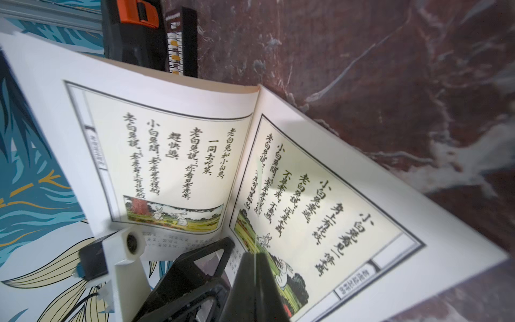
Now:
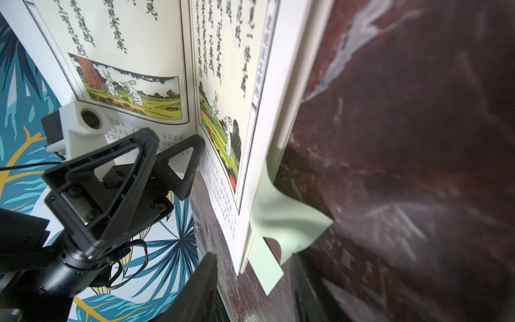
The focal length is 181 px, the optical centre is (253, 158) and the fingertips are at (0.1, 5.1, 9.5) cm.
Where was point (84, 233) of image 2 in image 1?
out of view
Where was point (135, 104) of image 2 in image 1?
[177, 224]
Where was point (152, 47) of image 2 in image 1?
[212, 193]
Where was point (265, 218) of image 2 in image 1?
out of view
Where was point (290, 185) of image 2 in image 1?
out of view
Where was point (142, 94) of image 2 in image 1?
[189, 219]
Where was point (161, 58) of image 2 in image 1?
[216, 198]
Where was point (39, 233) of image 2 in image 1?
out of view
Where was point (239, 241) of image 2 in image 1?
out of view
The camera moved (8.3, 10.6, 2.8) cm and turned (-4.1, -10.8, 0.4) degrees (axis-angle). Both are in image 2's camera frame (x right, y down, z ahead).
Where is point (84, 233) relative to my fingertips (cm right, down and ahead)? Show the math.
Same point in image 1: out of view, so can't triangulate
Depth: about 12.9 cm
Right of the camera: about -12.1 cm
Down from the camera: about 5.0 cm
From the fingertips = (right, down, depth) - fingertips = (-12.1, 5.0, 12.9) - (0.1, 5.1, 9.5) = (-12.2, -0.1, 3.4) cm
Would the fingertips close on that exact spot? no
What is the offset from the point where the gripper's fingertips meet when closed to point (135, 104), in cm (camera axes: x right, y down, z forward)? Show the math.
Same point in image 1: (177, 224)
Lens distortion: small, but non-square pixels can throw off triangulation
Depth: about 19.0 cm
Right of the camera: about -12.4 cm
Down from the camera: about -5.2 cm
From the fingertips = (right, down, depth) - fingertips = (-12.4, -5.2, 19.0) - (0.1, 5.1, 9.5) = (-12.5, -10.3, 9.5) cm
Would the fingertips close on that exact spot? no
